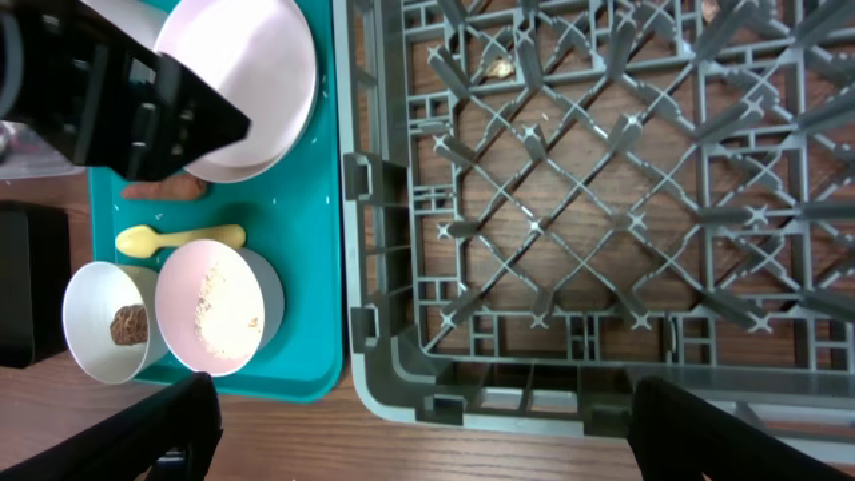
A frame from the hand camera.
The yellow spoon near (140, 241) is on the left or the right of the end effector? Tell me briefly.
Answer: For the yellow spoon near (140, 241), it's left.
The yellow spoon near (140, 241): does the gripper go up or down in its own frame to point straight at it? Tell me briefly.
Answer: It's down.
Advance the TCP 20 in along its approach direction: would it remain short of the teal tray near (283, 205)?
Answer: no
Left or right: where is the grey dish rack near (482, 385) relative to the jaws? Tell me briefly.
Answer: The answer is right.
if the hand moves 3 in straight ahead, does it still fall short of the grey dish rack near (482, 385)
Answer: yes
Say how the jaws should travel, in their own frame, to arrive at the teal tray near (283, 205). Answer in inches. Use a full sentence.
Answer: The gripper should go 5.1 in left, 2.6 in down and 11.9 in forward.
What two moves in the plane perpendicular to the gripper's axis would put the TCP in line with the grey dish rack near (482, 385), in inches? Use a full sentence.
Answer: It's 1.5 in right and 5.5 in down in the gripper's frame.
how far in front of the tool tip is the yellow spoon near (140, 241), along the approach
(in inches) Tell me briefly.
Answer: About 12.7 in.
